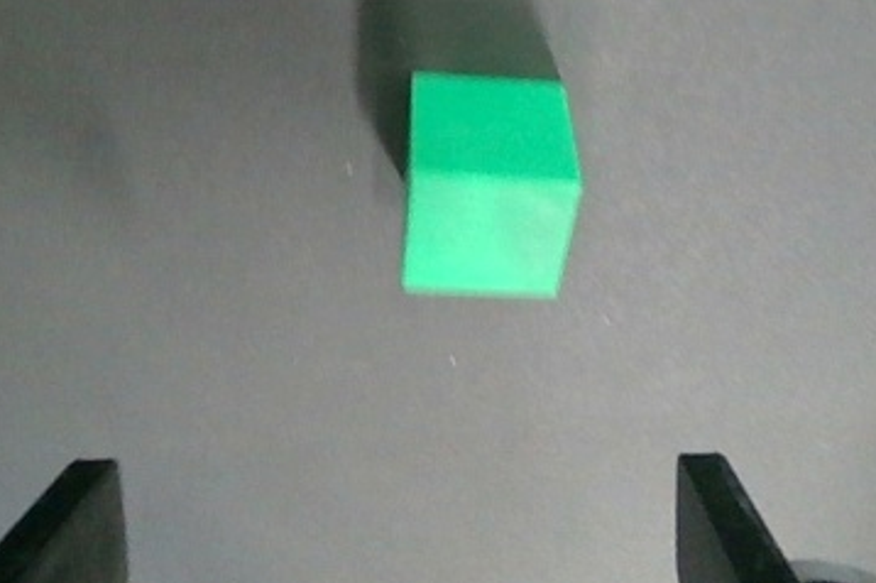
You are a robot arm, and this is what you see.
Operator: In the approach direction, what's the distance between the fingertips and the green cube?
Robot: 3.7 cm.
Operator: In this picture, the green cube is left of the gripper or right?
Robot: right
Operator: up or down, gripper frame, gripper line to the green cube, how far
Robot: Roughly 5.9 cm up.
